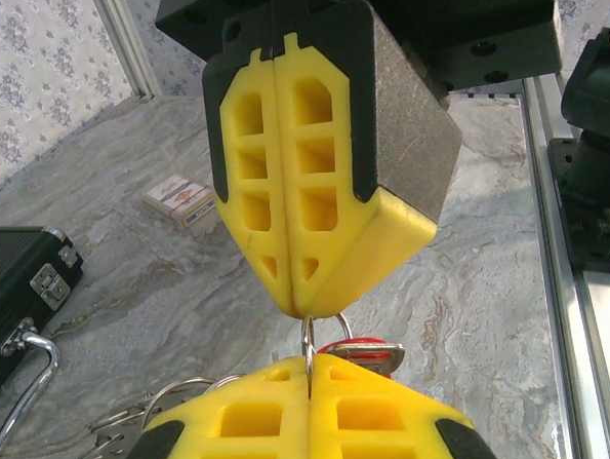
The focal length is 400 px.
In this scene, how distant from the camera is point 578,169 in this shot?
373mm

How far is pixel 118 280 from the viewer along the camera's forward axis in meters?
0.407

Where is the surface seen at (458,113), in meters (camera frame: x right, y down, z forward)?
(0.214, -0.161, 0.560)

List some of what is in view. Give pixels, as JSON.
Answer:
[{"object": "keyring", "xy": [308, 342]}]

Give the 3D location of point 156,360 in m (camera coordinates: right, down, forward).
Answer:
(-0.123, 0.108, 0.330)

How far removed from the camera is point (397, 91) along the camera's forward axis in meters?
0.084

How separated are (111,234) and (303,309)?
0.434m

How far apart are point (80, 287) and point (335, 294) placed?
39.4 cm

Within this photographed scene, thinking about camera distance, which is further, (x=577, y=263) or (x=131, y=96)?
(x=131, y=96)

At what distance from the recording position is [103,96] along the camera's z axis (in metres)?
0.776

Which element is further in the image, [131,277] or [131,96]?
[131,96]

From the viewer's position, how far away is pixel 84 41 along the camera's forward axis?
72.5 cm

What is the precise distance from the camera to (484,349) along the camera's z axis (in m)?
0.297

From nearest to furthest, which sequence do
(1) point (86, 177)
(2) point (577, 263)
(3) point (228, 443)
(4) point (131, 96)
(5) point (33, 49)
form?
(3) point (228, 443), (2) point (577, 263), (1) point (86, 177), (5) point (33, 49), (4) point (131, 96)

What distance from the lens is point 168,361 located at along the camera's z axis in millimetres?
328

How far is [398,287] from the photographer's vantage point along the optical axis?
1.151 feet

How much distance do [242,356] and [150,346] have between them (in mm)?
85
